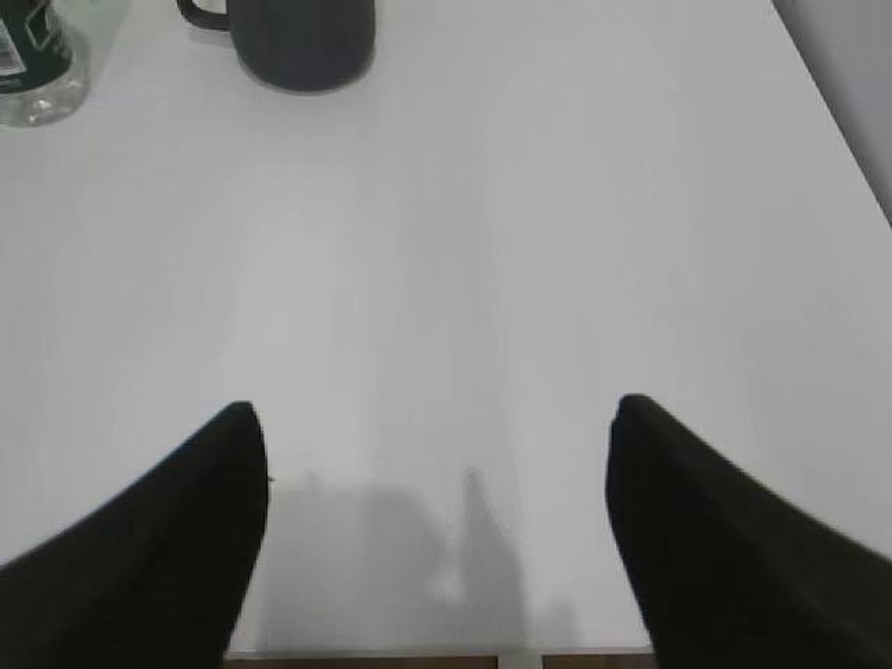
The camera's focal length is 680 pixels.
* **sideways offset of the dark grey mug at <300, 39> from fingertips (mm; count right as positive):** -73
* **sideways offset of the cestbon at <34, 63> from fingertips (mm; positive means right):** -208
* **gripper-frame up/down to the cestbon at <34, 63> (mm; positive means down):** -41
